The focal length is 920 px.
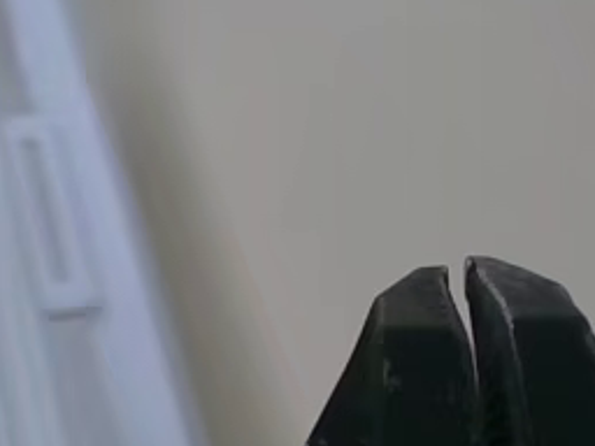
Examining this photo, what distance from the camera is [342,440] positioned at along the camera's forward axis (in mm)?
71

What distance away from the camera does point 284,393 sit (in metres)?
0.205

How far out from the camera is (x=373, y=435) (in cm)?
6.9

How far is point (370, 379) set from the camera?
74 millimetres

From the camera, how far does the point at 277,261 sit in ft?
0.721
